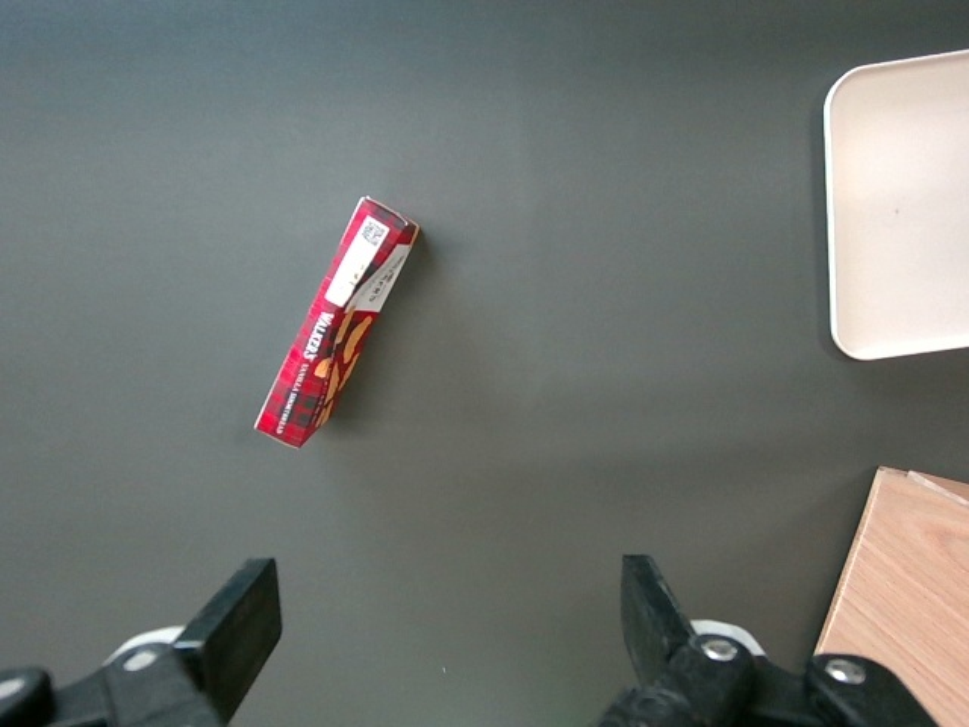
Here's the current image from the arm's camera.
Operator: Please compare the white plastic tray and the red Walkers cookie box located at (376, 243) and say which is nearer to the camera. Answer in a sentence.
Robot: Depth-wise, of the white plastic tray and the red Walkers cookie box located at (376, 243), the nearer is the red Walkers cookie box.
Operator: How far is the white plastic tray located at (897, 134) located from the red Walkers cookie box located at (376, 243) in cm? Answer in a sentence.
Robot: Between the white plastic tray located at (897, 134) and the red Walkers cookie box located at (376, 243), the distance is 48.1 cm.
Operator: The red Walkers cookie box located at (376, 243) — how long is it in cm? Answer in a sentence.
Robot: The physical length of the red Walkers cookie box located at (376, 243) comes to roughly 21.0 cm.
